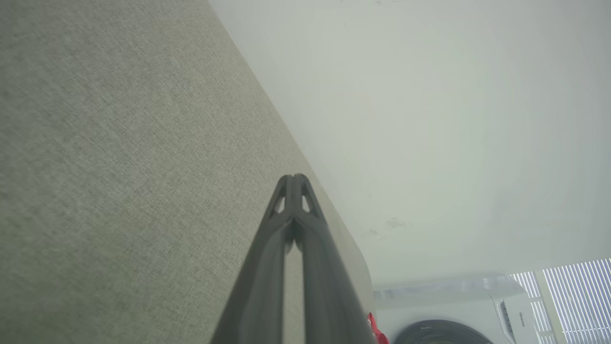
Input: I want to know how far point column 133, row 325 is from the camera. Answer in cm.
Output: 13.6 cm.
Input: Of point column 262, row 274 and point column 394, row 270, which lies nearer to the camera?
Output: Point column 262, row 274.
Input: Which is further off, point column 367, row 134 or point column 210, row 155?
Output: Point column 367, row 134.
